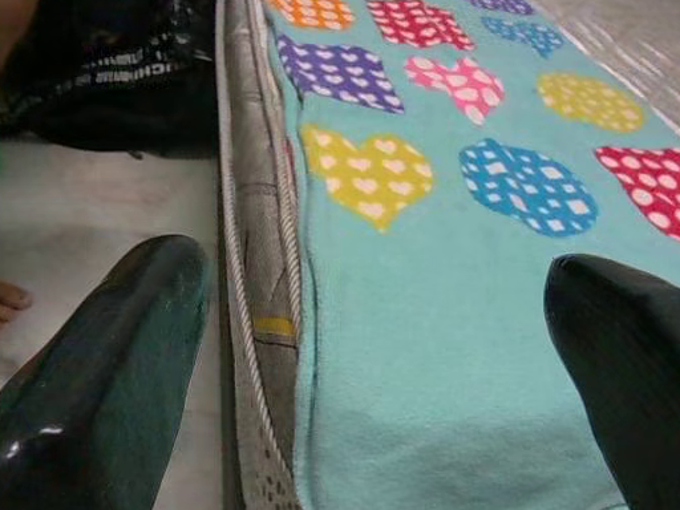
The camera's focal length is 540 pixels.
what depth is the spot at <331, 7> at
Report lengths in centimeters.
Approximately 68.5 cm.

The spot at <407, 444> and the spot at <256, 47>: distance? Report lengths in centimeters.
Approximately 45.6 cm.

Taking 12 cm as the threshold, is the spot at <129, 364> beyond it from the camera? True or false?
False.

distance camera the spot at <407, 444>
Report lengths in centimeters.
Approximately 28.9 cm.

